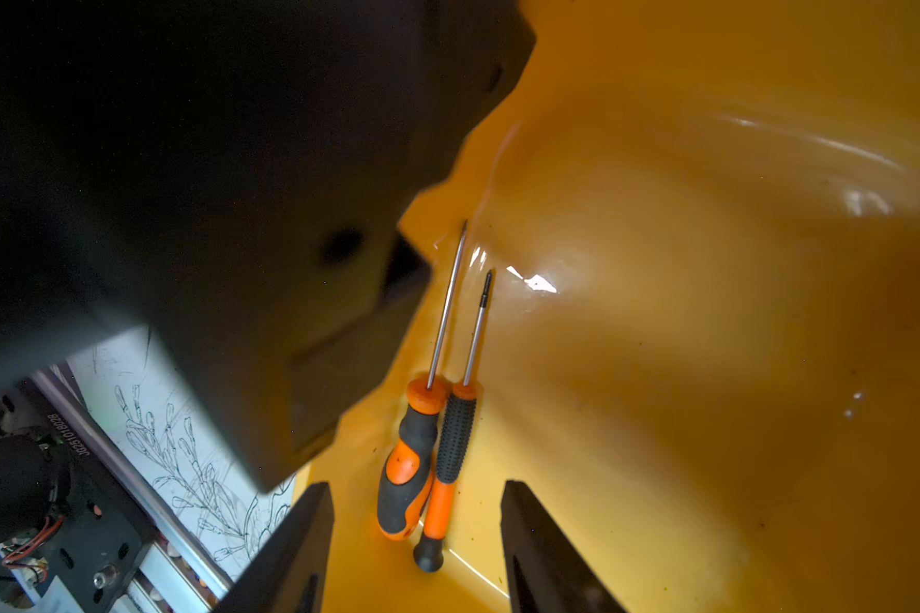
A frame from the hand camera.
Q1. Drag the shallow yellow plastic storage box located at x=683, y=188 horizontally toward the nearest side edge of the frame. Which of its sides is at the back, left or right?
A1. left

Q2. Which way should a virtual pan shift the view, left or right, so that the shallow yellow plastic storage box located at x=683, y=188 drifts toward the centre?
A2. right

